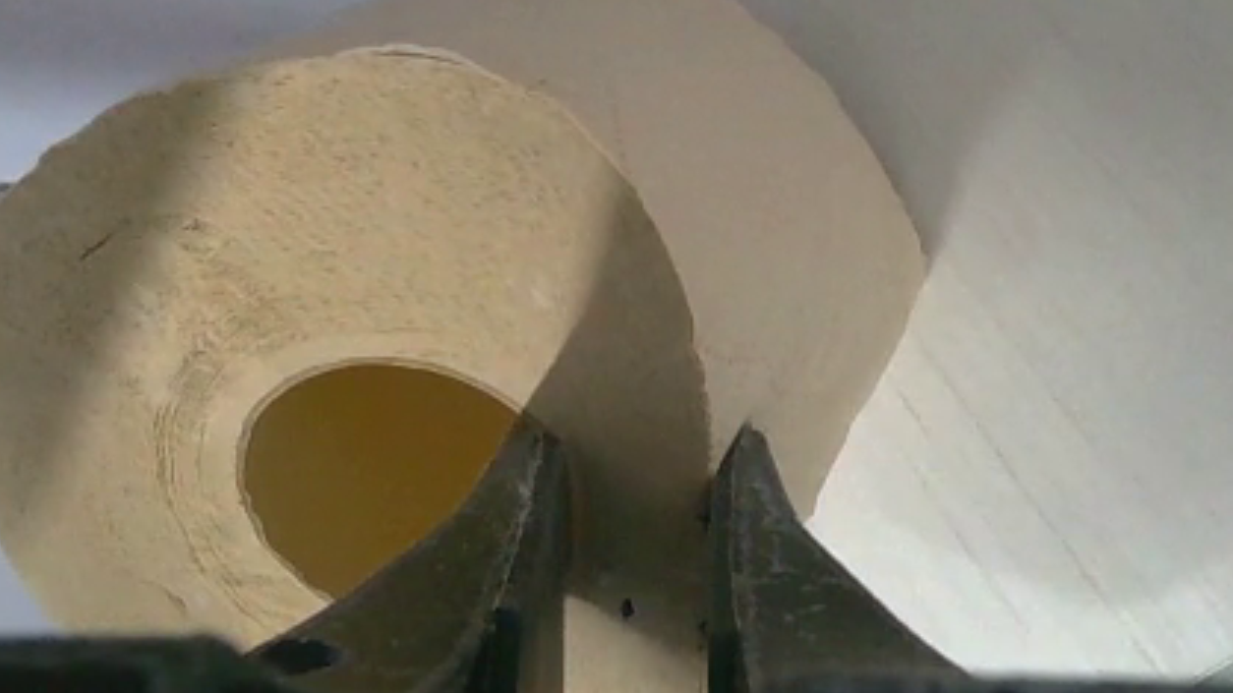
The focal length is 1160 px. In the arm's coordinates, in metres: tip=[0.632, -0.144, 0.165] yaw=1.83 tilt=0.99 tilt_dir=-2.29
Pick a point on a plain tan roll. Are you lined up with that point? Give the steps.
Plain tan roll: pixel (258, 319)
Spot straight below the gripper: (817, 430)
Gap right in the image ≈ -0.028 m
Gap up in the image ≈ 0.020 m
Image right, in the arm's axes = (cos(yaw), sin(yaw)) = (cos(1.83), sin(1.83)) = (-0.256, 0.967)
Image up, in the arm's axes = (-sin(yaw), cos(yaw)) = (-0.967, -0.256)
Move = gap right * image right + gap up * image up = -0.028 * (-0.256, 0.967) + 0.020 * (-0.967, -0.256) = (-0.012, -0.032) m
New position = tip + move = (0.632, -0.144) + (-0.012, -0.032) = (0.620, -0.176) m
Distance to move = sqrt((-0.012)^2 + (-0.032)^2) = 0.034 m
Lined up (within 0.02 m)? 0.034 >= 0.02, so no
